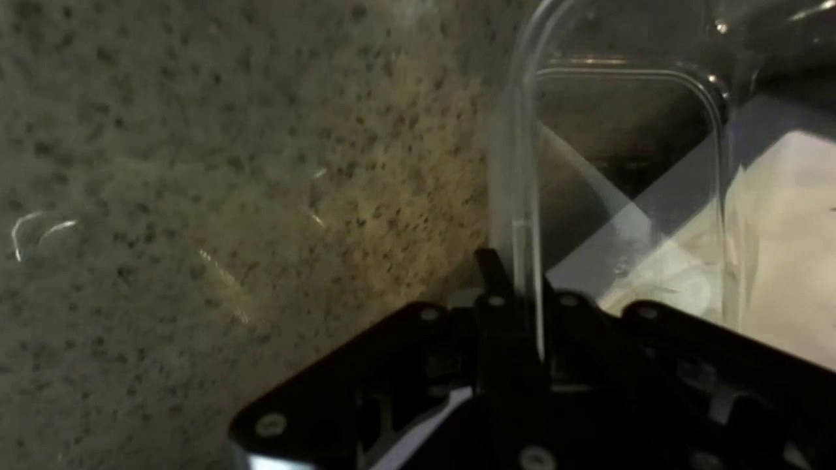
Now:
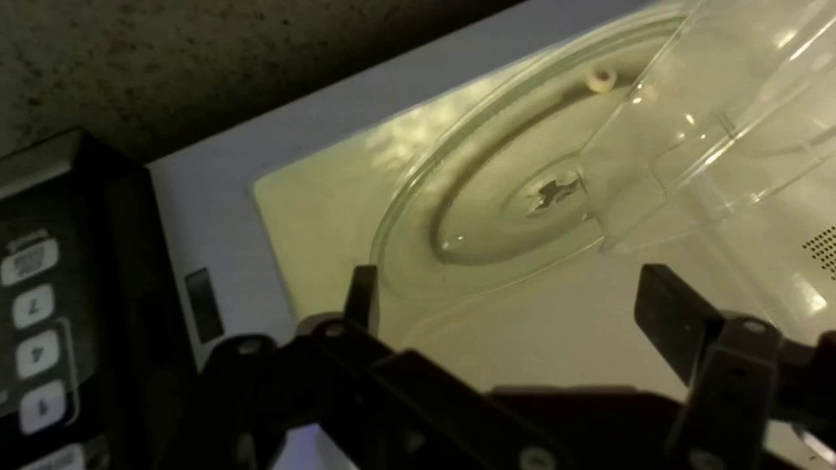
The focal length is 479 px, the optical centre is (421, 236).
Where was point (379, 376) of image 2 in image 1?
on the gripper
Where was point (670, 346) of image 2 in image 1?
on the gripper
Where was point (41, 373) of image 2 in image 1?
out of view
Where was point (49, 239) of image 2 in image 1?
out of view
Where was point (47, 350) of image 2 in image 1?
out of view
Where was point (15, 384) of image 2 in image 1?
out of view
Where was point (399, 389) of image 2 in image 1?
on the gripper
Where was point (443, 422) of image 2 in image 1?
on the gripper
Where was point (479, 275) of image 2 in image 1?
out of view
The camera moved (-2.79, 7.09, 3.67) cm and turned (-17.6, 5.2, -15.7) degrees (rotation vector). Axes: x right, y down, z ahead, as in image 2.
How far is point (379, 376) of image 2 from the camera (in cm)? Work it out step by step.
Match in image 1: it moves with the camera, so can't triangulate
Estimated depth ≈ 9.0 cm
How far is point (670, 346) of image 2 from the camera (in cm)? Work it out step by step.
Match in image 1: it moves with the camera, so can't triangulate
Estimated depth ≈ 13.9 cm
